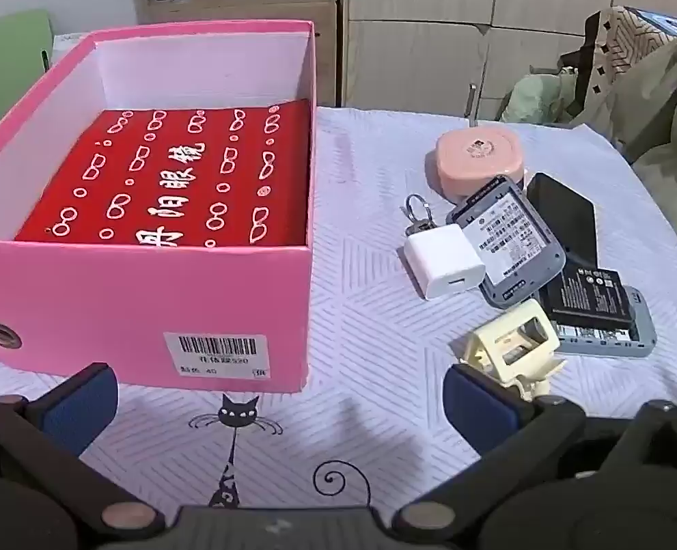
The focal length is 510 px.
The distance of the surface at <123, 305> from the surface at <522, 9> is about 124.9 cm.
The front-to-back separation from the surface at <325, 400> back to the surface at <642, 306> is 5.3 cm.
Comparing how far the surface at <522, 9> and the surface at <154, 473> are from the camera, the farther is the surface at <522, 9>.
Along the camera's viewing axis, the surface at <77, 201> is 33.2 cm out.
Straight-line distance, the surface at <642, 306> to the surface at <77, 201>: 41.8 cm.
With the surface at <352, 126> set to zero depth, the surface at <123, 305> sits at -24.3 cm.
